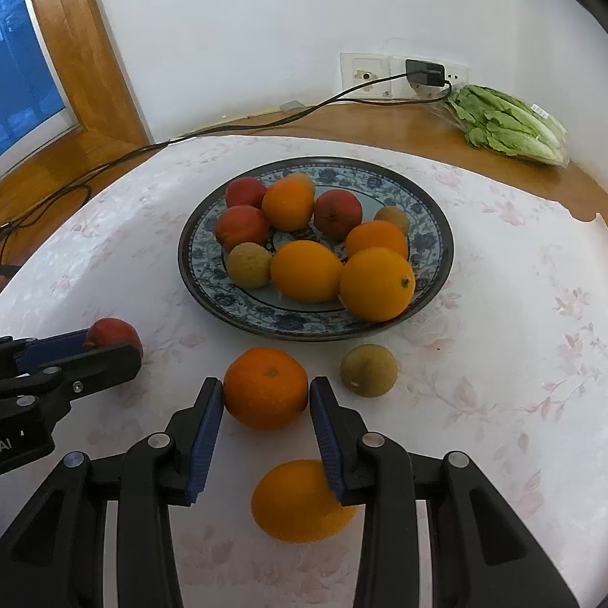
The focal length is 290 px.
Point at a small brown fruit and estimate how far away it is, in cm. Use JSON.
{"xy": [368, 370], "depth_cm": 11.5}
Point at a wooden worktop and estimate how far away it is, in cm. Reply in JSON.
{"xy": [386, 123], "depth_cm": 31.8}
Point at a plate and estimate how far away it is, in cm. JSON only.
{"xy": [433, 220], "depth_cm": 16.2}
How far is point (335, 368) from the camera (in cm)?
13.7
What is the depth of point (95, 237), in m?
0.249
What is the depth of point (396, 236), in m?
0.137
